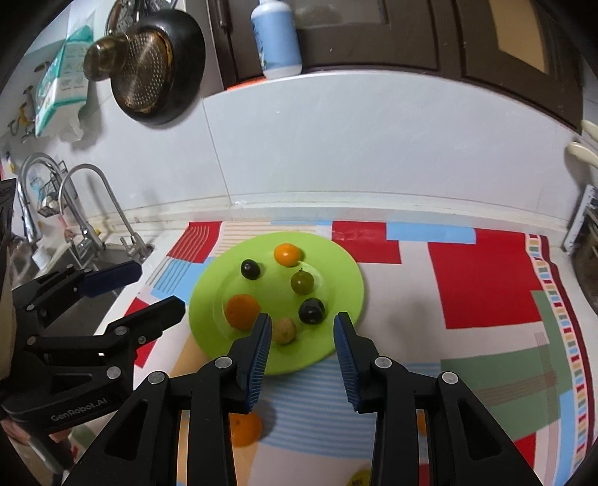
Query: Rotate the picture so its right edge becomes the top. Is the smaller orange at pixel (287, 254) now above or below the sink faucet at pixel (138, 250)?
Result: above
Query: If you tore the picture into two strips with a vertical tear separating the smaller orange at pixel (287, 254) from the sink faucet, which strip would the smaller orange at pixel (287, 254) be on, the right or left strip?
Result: right
